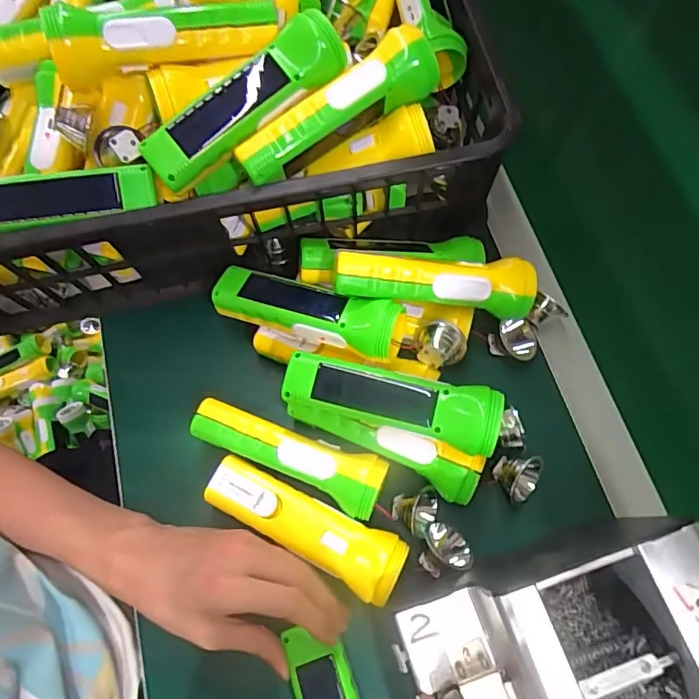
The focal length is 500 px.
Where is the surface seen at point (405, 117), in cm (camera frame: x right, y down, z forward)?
(4.4, -18.1, 39.4)

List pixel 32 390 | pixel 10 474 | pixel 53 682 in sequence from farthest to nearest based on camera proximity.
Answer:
1. pixel 32 390
2. pixel 10 474
3. pixel 53 682

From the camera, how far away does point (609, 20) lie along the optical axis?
0.858 m

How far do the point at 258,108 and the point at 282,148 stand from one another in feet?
0.109

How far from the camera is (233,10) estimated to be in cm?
38.2

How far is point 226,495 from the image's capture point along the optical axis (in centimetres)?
39.7

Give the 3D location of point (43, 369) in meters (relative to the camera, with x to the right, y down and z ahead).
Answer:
(-0.673, 0.044, 1.109)

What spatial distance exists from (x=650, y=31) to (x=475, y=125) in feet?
2.206

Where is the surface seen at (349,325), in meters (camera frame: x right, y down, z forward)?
(0.000, -0.019, 0.404)

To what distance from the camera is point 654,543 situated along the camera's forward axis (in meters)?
0.277

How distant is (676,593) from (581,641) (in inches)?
3.72

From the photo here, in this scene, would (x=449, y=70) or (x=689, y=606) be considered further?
(x=449, y=70)

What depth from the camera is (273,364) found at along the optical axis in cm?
47.9

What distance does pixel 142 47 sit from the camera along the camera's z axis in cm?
37.1

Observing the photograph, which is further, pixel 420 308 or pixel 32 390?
pixel 32 390

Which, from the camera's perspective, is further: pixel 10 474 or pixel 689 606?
pixel 10 474

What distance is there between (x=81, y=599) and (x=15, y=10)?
532 mm

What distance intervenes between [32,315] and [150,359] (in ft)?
0.401

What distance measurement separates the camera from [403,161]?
1.246 ft

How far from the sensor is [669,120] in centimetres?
105.2

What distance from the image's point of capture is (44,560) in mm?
416

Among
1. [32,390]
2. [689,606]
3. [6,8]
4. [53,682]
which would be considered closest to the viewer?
[689,606]

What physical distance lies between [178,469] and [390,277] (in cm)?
26.1
